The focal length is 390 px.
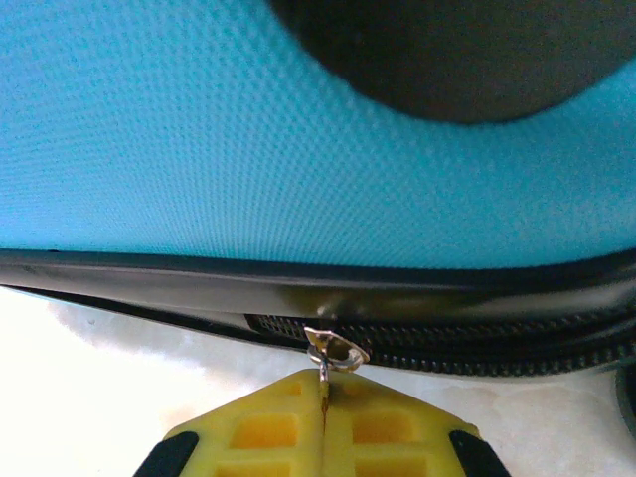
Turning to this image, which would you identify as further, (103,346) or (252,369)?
(103,346)

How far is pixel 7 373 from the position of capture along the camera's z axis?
0.868 feet

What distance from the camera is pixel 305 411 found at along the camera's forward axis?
0.232 feet

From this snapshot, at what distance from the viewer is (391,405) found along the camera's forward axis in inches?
2.86

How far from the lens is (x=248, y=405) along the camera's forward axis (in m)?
0.073

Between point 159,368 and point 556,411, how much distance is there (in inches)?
7.42

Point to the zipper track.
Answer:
[447,343]

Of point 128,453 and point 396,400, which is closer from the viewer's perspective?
point 396,400

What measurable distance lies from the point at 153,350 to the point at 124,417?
0.121 feet

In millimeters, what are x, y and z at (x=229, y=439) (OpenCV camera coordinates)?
(-15, 33, 64)

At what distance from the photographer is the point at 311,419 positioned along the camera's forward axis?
0.068m

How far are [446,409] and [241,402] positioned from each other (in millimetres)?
104

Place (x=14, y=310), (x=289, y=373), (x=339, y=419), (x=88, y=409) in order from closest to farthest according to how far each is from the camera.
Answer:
(x=339, y=419) < (x=289, y=373) < (x=88, y=409) < (x=14, y=310)

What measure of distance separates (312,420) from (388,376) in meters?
0.103

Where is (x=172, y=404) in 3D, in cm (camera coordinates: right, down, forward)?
(-7.5, 8.3, 19.9)

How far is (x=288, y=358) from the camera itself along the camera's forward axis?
18.6cm

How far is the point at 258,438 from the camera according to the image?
0.073 metres

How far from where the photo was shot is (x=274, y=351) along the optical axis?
0.625 ft
